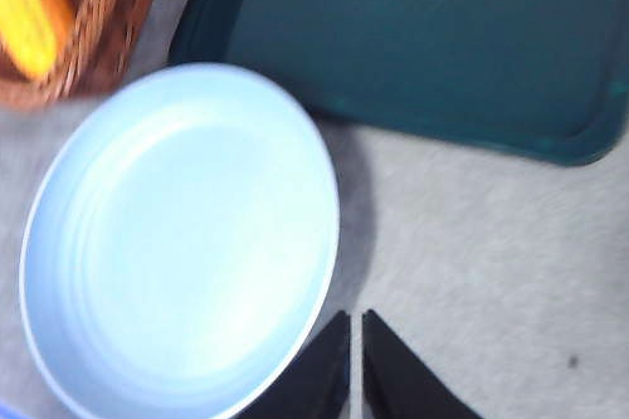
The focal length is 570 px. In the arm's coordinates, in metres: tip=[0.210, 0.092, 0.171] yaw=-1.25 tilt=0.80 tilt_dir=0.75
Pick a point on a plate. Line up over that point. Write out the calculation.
Plate: at (181, 248)
Going straight down, the gripper lands at: (486, 362)
Gap right in the image ≈ -0.167 m
Gap up in the image ≈ 0.063 m
Image right, in the arm's axes = (cos(yaw), sin(yaw)) = (cos(-1.25), sin(-1.25)) = (0.315, -0.949)
Image up, in the arm's axes = (-sin(yaw), cos(yaw)) = (0.949, 0.315)
Move = gap right * image right + gap up * image up = -0.167 * (0.315, -0.949) + 0.063 * (0.949, 0.315) = (0.007, 0.178) m
Target = tip + move = (0.210, 0.092) + (0.007, 0.178) = (0.217, 0.270) m
Length of the move = sqrt(0.007^2 + 0.178^2) = 0.178 m
Lined up already (within 0.02 m)? 0.178 >= 0.02, so no
